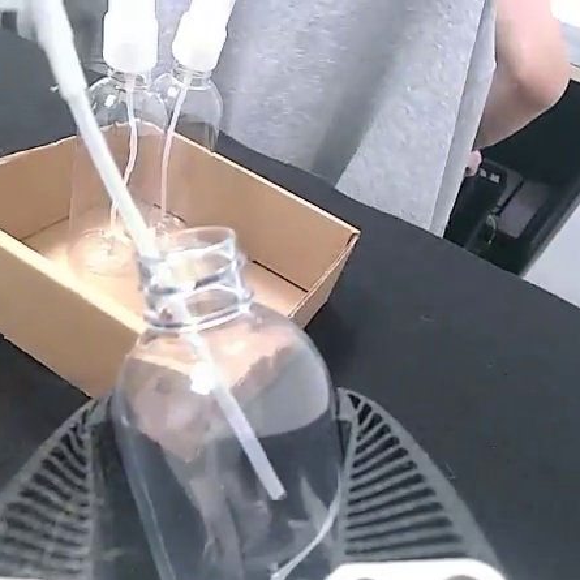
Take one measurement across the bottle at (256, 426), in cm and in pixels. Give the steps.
Actual size ≈ 4.3 cm
Endpoints: (117, 441), (335, 418)
Size in pixels = √((335 - 117)² + (441 - 418)²) = 219 px
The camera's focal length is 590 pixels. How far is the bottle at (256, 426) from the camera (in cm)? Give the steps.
Depth = focal length · actual size / size in pixels = 590 · 4.3 / 219 = 11.6 cm
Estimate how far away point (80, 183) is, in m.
0.297
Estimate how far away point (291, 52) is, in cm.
63.0
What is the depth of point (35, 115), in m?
0.394
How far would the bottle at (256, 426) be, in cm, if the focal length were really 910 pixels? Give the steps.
Depth = focal length · actual size / size in pixels = 910 · 4.3 / 219 = 17.9 cm
